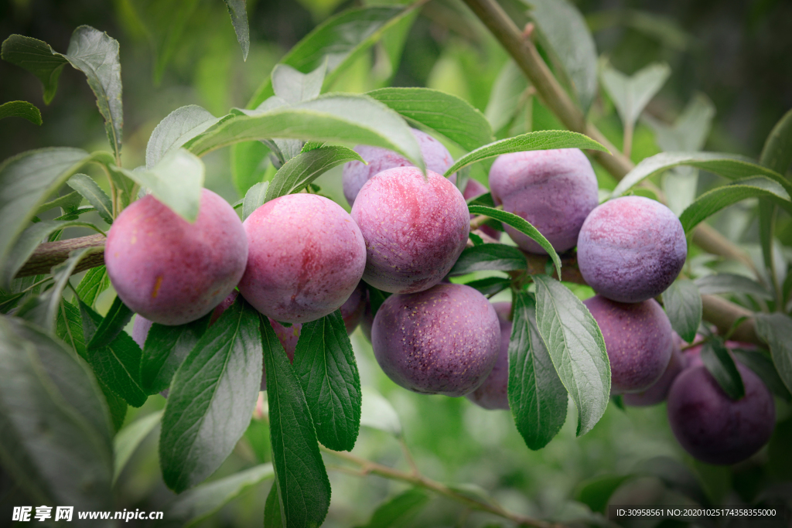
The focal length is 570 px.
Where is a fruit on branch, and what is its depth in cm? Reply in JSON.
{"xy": [175, 259], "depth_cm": 18.6}
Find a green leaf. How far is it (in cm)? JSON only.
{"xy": [316, 125], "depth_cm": 18.2}
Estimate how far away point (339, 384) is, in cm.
23.5
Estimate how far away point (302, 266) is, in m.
0.201
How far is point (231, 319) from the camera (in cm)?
21.6
